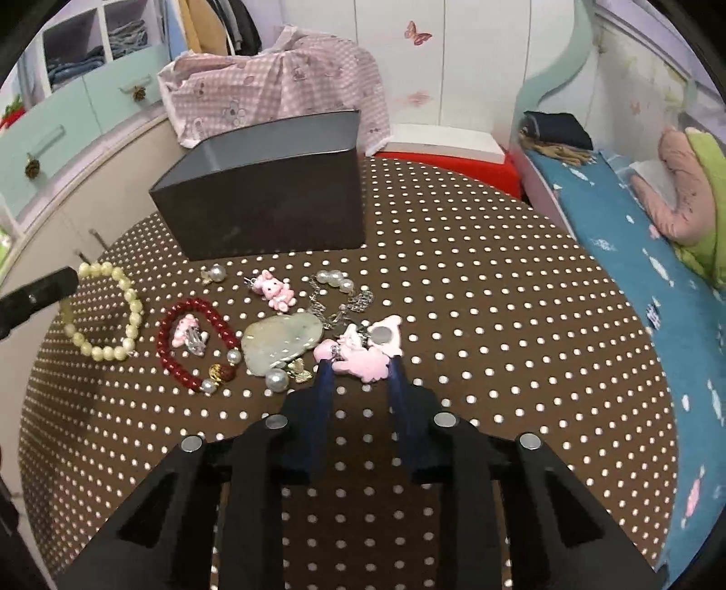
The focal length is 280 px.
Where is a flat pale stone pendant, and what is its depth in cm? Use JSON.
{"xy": [282, 341], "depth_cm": 13.4}
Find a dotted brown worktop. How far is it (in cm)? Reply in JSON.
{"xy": [499, 318], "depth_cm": 14.0}
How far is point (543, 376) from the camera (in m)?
0.116
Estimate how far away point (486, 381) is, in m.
0.120
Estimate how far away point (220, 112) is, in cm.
59.8
